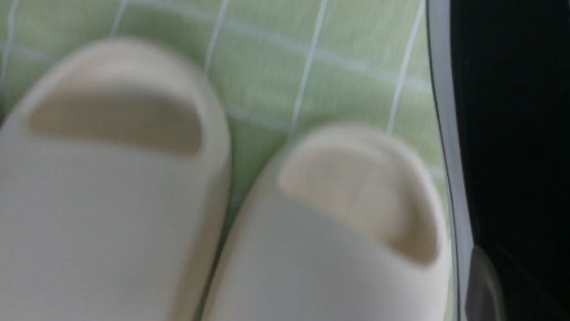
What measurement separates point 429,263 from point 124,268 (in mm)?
130

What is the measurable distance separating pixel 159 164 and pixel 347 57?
4.33 inches

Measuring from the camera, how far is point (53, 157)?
20.4cm

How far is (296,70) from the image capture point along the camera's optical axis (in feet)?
0.83

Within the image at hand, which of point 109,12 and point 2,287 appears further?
point 109,12

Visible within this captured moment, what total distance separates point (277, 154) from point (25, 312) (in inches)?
4.89

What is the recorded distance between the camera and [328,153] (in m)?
0.24

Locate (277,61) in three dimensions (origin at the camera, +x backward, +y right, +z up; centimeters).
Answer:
(-25.4, -0.4, 5.1)

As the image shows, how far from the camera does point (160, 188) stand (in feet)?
0.68

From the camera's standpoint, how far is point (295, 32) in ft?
0.83

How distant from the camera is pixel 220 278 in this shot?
0.22 m

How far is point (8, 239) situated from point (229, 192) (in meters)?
0.09

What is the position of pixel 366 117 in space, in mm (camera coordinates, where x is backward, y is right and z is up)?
(-253, 42, 23)

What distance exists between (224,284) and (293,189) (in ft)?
0.18

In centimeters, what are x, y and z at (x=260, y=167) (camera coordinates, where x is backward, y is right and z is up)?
(-25.5, -1.3, -0.4)

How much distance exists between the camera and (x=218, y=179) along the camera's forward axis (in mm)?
227

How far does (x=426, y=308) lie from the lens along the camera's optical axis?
0.21 metres

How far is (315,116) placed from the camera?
254 millimetres

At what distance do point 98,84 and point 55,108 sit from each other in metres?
0.02

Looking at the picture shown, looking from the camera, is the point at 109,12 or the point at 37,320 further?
the point at 109,12
